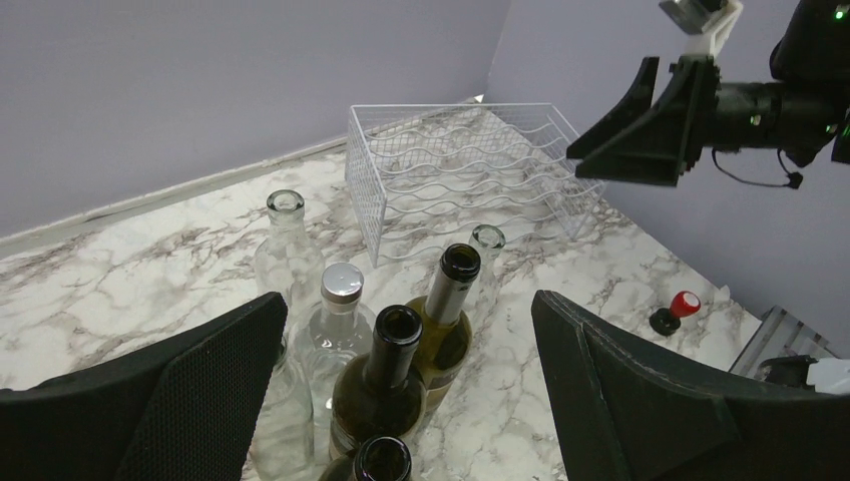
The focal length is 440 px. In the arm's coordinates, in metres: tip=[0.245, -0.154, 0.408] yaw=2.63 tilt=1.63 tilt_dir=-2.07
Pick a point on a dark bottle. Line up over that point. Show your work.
Dark bottle: at (379, 461)
Going straight down, the gripper lands: below the image
Offset right in the image ≈ 0.004 m
Offset up in the image ≈ -0.020 m, ignoring height (the point only appears above the landing spot because of the viewpoint)
Image right, in the arm's axes = (cos(yaw), sin(yaw)) = (cos(2.63), sin(2.63)) = (-0.872, 0.490)
Image up, in the arm's axes = (-sin(yaw), cos(yaw)) = (-0.490, -0.872)
Move = offset right × image right + offset up × image up = 0.004 × (-0.872, 0.490) + (-0.020) × (-0.490, -0.872) = (0.006, 0.019) m
New position = tip + move = (0.245, -0.154) + (0.006, 0.019) = (0.251, -0.135) m
Distance to move = √(0.006² + 0.019²) = 0.01992 m
Lined up before the move (within 0.02 m)? 0.01992 < 0.02, so yes
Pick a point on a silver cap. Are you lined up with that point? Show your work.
Silver cap: at (344, 276)
Going straight down, the gripper lands: below the image
Offset right in the image ≈ -0.029 m
Offset up in the image ≈ 0.133 m
Image right, in the arm's axes = (cos(yaw), sin(yaw)) = (cos(2.63), sin(2.63)) = (-0.872, 0.490)
Image up, in the arm's axes = (-sin(yaw), cos(yaw)) = (-0.490, -0.872)
Move = offset right × image right + offset up × image up = -0.029 × (-0.872, 0.490) + 0.133 × (-0.490, -0.872) = (-0.040, -0.130) m
New position = tip + move = (0.245, -0.154) + (-0.040, -0.130) = (0.205, -0.284) m
Distance to move = √((-0.040)² + (-0.130)²) = 0.136 m
Lined up (within 0.02 m)? 0.136 ≥ 0.02, so no
